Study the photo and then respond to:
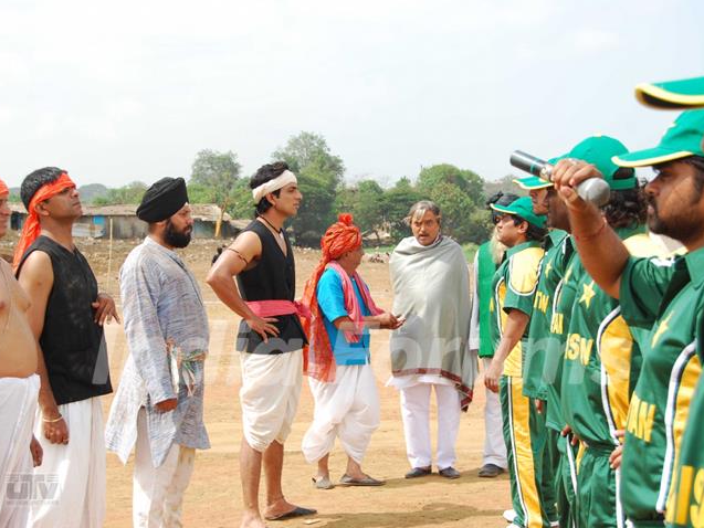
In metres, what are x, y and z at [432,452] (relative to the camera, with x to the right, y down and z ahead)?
(0.77, 1.79, 8.90)

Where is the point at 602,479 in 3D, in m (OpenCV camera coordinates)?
(0.96, 0.82, 3.57)

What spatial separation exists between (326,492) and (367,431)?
58cm

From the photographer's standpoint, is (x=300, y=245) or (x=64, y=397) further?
(x=300, y=245)

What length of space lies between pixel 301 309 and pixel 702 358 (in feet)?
16.0

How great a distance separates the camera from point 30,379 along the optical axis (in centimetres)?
440

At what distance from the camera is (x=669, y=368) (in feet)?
7.87

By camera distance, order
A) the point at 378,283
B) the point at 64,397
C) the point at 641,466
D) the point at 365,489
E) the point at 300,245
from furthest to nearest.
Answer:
the point at 300,245
the point at 378,283
the point at 365,489
the point at 64,397
the point at 641,466

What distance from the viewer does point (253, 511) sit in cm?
623

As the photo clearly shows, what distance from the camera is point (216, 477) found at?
25.9 feet

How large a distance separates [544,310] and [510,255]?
131cm

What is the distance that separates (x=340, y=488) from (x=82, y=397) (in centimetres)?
320

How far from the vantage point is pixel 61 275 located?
4.92 meters

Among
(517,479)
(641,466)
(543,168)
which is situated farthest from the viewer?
(517,479)

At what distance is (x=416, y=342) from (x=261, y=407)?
231cm

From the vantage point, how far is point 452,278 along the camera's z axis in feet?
27.3

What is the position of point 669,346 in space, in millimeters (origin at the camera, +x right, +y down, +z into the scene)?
(808, 210, 2380)

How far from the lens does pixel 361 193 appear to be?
63.8m

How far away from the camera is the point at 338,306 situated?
296 inches

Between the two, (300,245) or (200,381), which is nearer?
(200,381)

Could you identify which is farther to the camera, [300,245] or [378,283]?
[300,245]

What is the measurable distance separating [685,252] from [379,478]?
5.35 metres

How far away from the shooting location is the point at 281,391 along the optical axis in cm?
624
